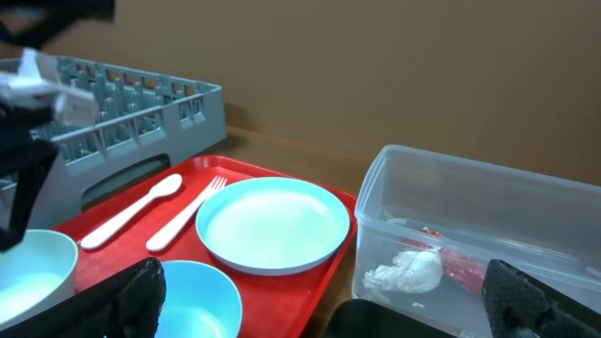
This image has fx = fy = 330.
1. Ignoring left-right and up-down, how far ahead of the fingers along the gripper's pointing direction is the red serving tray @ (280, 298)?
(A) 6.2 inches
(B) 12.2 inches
A
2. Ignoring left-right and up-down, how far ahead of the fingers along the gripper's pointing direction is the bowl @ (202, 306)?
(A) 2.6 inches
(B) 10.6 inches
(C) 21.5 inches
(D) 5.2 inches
D
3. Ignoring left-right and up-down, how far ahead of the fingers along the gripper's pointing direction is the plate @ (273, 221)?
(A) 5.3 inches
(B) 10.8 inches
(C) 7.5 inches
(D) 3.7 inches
B
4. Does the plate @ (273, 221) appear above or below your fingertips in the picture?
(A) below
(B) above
B
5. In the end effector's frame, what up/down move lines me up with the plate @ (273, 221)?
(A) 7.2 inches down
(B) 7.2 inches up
A
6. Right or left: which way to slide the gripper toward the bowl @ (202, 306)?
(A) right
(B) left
B
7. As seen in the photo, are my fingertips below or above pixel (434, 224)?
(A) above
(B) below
B
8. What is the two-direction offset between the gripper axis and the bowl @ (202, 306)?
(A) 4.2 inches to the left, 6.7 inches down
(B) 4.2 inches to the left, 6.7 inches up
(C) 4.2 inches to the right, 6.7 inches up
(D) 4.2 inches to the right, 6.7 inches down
A
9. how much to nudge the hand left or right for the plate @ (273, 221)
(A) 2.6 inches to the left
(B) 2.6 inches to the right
A
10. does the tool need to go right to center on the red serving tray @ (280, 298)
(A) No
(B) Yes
A
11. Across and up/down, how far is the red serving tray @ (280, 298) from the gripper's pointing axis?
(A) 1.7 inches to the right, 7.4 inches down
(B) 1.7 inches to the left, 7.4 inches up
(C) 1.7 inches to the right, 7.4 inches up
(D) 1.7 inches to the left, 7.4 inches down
D
